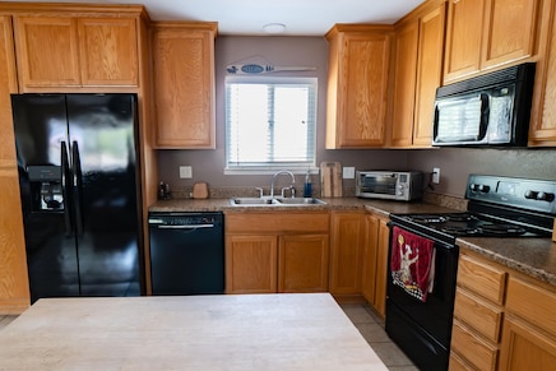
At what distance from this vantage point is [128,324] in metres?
1.10

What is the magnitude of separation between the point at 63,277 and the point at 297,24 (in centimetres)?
294

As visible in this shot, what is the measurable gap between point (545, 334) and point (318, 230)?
6.15ft

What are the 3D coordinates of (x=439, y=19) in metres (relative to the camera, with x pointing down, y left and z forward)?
(-1.17, -1.13, 2.83)

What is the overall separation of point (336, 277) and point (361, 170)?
47.2 inches

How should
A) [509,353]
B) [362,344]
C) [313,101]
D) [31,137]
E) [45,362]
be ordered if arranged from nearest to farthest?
[45,362] < [362,344] < [509,353] < [31,137] < [313,101]

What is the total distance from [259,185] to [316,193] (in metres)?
0.60

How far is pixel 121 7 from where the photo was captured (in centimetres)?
281

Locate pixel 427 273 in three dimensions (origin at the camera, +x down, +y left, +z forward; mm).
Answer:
(525, -868, 2218)

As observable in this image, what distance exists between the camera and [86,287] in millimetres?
2775

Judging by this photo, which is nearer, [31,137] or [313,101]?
[31,137]

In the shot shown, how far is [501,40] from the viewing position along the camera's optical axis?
224 centimetres

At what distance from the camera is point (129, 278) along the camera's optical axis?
282cm

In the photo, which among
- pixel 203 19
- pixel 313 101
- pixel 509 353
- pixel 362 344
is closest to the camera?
pixel 362 344

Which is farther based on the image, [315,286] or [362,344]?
[315,286]

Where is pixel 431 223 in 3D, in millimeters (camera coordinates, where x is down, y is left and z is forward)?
(250, -953, 2401)

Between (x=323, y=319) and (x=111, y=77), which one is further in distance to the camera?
(x=111, y=77)

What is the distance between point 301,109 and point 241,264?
5.65 ft

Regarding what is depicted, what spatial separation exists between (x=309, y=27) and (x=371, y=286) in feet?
7.77

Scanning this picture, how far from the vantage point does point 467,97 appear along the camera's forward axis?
2406 mm

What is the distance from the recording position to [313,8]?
3.02m

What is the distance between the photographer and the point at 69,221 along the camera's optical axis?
2676 mm

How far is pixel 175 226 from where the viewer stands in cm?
298
